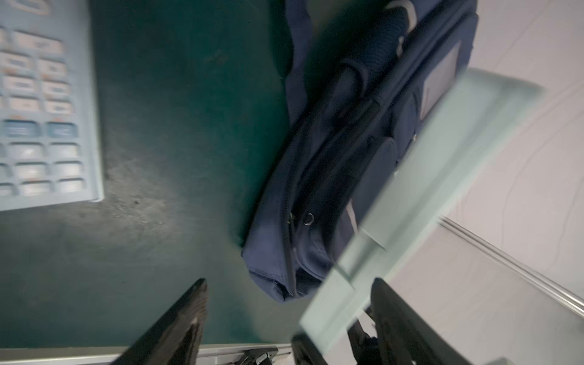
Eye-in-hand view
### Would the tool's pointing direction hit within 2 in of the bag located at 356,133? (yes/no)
no

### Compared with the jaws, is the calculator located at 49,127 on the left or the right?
Confirmed: left.

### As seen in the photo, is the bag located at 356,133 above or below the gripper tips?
The bag located at 356,133 appears above the gripper tips in the photo.

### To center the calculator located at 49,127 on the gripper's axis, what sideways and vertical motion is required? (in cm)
Move 12.7 cm to the left and 6.1 cm up.

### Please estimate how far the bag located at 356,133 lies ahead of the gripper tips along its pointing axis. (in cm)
That'd be 14.9 cm.

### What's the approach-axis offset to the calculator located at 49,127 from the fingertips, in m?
The calculator located at 49,127 is 0.049 m ahead.

